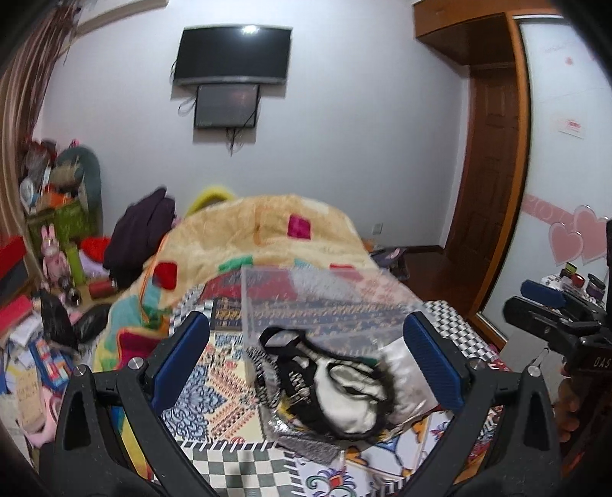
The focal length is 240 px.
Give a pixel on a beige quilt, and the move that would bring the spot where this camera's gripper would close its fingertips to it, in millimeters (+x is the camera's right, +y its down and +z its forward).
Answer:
(268, 233), offset (-125, -80, 631)

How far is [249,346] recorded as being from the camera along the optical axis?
0.688 feet

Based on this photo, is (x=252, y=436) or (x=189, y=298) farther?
(x=189, y=298)

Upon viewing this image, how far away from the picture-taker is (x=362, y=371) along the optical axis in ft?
0.693

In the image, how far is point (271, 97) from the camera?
1.293m

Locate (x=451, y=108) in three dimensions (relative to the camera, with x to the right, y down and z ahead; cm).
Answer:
(136.7, -130.5, 162.0)

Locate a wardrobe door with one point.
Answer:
(562,191)

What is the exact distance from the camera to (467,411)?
0.042 m

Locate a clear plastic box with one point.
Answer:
(321,306)

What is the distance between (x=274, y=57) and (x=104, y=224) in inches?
65.61

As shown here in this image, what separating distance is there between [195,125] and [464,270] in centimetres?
249.0

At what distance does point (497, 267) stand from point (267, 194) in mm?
1539

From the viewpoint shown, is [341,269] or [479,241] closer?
[341,269]

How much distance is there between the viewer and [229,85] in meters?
1.127

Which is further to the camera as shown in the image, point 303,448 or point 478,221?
point 478,221

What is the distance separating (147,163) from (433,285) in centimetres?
227.8

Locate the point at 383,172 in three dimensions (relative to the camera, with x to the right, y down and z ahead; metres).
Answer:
(0.611, -0.590, 1.728)

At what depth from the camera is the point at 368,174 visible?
170.4cm

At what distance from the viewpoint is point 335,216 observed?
92.3 centimetres

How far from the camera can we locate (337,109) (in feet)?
4.706

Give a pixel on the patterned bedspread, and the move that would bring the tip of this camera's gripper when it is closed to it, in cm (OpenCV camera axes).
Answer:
(199, 405), offset (-11.6, 13.8, 6.3)
